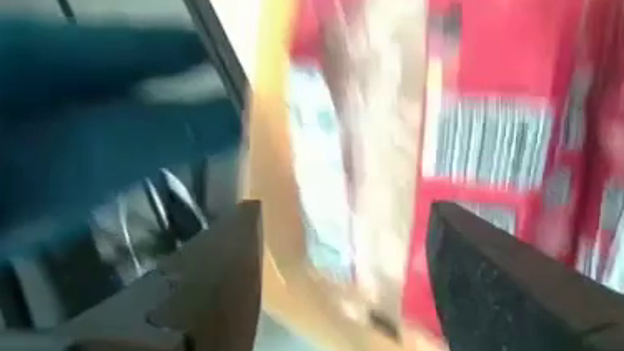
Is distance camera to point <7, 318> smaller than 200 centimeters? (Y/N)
Y.
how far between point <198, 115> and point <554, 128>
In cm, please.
Looks like 81 centimeters.
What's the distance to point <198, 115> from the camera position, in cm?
Estimated at 93 centimeters.
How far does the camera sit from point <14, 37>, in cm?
I'd estimate 74 centimeters.
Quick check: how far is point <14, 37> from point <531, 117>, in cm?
Estimated: 78 centimeters.
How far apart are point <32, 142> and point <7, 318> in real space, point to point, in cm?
Close to 67 centimeters.
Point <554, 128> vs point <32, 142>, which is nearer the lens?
That's point <554, 128>.
